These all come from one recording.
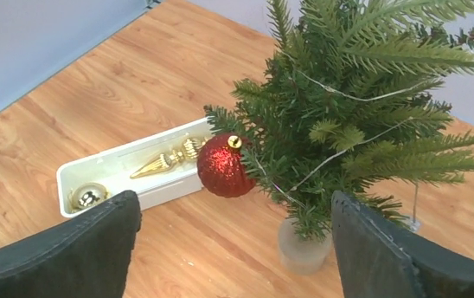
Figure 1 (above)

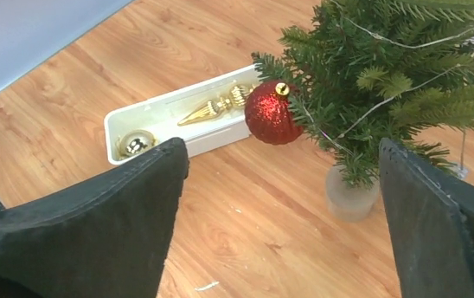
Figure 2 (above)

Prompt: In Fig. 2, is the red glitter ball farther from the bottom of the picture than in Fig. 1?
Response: yes

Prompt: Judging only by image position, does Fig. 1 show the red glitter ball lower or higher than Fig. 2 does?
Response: lower

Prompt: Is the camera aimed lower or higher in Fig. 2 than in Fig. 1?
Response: lower

